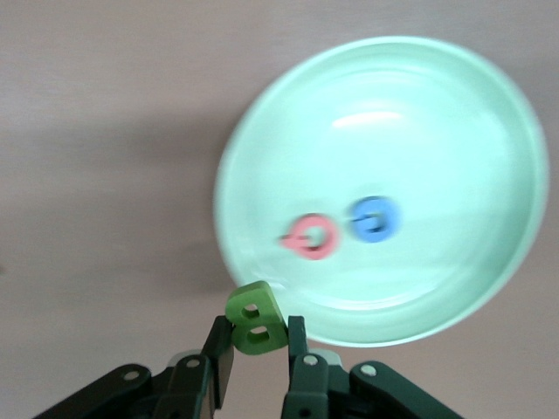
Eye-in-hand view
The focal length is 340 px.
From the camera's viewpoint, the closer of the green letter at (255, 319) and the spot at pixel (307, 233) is the green letter at (255, 319).
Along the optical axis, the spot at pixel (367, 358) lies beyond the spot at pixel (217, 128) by 5.6 centimetres.
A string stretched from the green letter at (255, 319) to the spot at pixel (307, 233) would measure 9.2 centimetres.
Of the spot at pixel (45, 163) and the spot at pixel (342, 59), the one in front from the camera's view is the spot at pixel (342, 59).
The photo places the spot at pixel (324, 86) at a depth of 19.9 centimetres.
